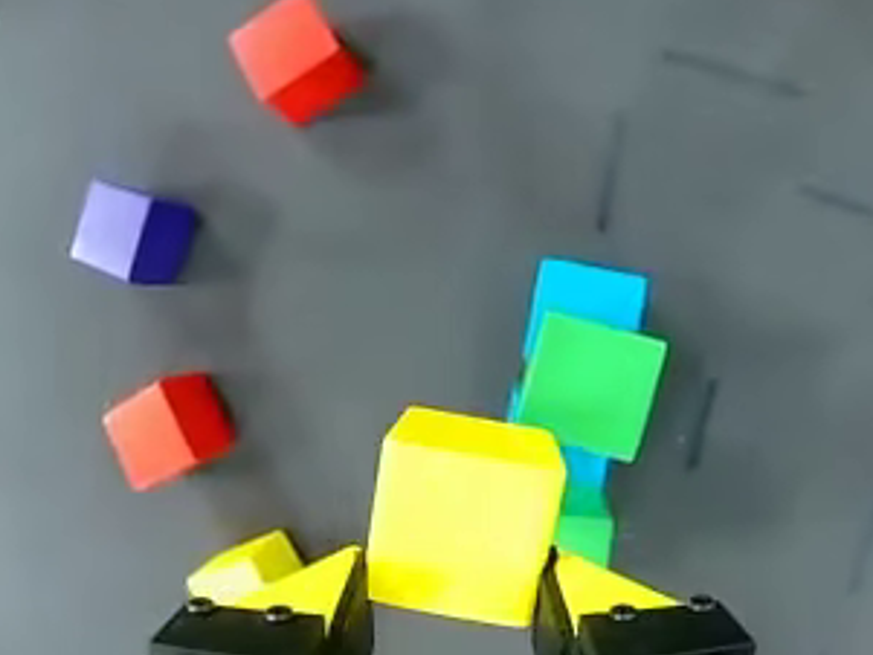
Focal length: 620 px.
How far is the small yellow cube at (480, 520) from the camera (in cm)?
10.2
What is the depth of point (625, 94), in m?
0.19
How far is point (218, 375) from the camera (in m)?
0.21
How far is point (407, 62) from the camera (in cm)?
19.8
